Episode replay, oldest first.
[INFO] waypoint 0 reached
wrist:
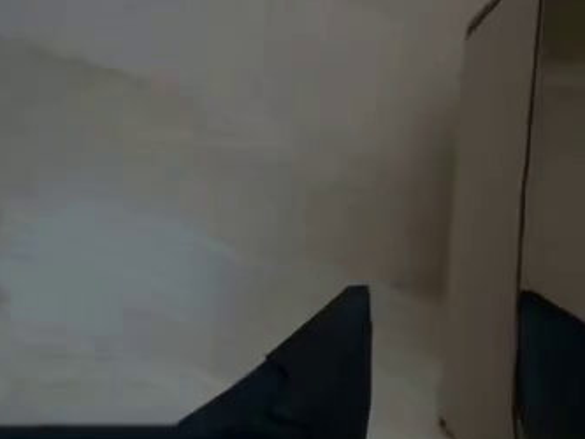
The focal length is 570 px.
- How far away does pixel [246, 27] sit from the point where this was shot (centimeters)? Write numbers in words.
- nineteen centimetres
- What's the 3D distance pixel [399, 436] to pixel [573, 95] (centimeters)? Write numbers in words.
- twelve centimetres
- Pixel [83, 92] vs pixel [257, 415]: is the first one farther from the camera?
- yes
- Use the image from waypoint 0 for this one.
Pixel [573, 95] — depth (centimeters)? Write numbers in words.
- sixteen centimetres
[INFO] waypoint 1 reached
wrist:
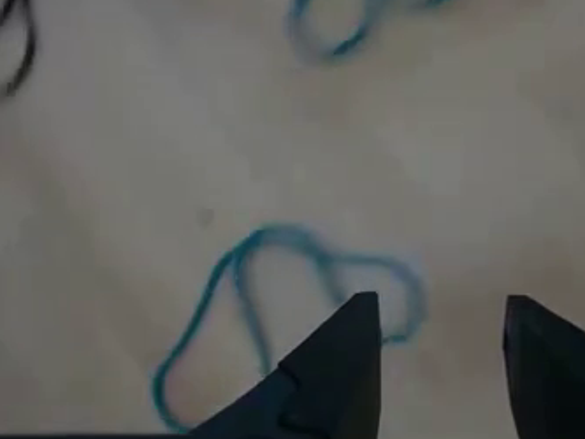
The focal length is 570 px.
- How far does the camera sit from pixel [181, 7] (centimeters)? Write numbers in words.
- twenty-four centimetres
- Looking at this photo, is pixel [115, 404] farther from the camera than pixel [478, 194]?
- yes
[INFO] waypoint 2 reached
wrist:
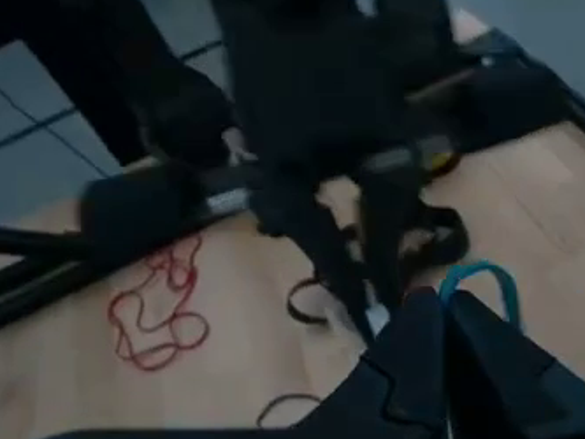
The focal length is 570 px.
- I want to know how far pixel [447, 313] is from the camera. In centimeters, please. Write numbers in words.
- nine centimetres
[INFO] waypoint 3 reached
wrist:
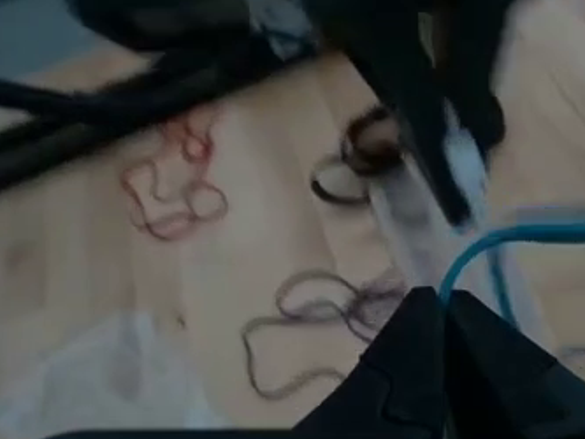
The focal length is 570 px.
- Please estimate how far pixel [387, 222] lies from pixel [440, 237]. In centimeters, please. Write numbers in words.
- five centimetres
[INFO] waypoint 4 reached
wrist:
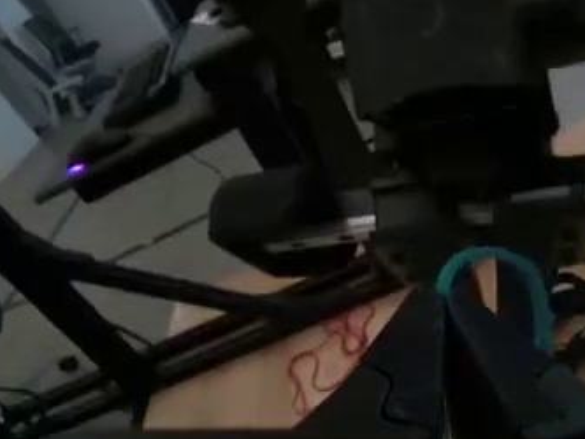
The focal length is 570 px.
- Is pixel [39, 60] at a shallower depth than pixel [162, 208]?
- no
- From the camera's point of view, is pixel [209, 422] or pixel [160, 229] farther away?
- pixel [160, 229]
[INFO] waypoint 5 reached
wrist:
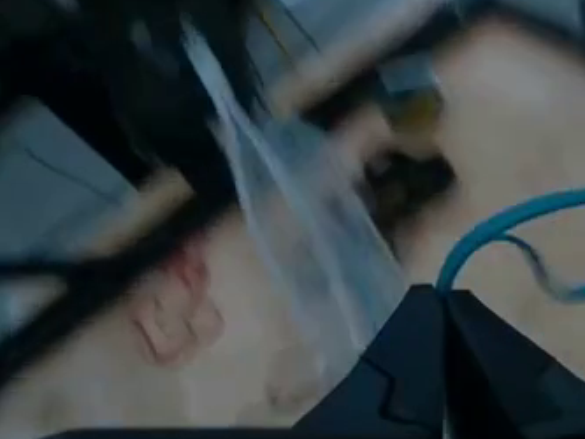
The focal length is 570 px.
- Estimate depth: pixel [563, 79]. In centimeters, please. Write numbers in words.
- fifty centimetres
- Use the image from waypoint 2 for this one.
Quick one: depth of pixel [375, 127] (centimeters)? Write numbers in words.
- eighteen centimetres
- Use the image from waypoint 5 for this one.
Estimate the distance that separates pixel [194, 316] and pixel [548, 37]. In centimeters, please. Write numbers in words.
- forty-five centimetres
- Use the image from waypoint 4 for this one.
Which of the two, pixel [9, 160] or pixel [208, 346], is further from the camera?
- pixel [9, 160]
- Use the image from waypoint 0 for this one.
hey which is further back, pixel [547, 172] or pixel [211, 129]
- pixel [211, 129]
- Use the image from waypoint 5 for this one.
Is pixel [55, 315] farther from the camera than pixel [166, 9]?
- yes
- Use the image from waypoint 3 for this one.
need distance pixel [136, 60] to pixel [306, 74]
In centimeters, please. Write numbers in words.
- twenty-two centimetres
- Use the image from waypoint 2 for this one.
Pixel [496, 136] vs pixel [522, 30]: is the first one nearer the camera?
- yes
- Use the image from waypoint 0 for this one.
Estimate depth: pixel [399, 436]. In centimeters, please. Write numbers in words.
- eighteen centimetres
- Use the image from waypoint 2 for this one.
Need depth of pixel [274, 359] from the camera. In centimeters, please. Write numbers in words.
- fifty-one centimetres
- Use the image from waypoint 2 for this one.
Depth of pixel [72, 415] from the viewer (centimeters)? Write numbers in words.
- fifty-five centimetres
